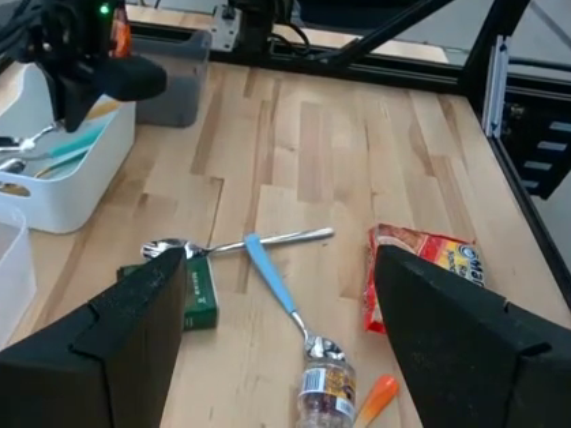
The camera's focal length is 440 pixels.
the green packet at (201, 306) ahead of fingertips along the approach axis (inches): 8.4
the green packet at (201, 306) left-right offset relative to the gripper (inches; count right as positive): -1.8
